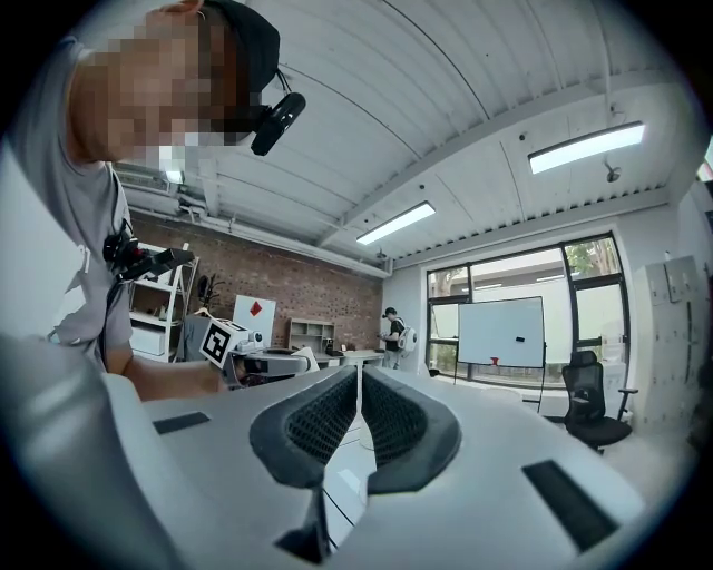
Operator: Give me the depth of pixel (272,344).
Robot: 8.6 ft
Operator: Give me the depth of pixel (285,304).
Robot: 9.4 ft
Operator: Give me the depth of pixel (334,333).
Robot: 10.8 ft
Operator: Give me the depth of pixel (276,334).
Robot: 8.8 ft
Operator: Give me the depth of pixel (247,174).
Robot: 5.4 ft
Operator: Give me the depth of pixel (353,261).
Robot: 11.3 ft
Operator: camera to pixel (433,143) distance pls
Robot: 3.9 ft
